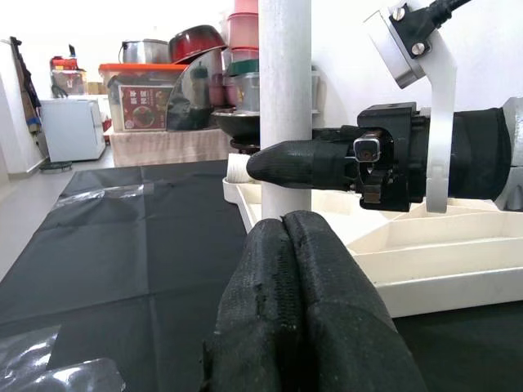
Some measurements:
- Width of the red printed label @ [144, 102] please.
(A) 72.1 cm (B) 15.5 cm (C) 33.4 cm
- B
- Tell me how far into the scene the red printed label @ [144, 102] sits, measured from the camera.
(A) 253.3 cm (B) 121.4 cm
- B
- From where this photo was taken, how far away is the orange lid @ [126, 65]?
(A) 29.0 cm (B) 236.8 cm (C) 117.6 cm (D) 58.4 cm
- C
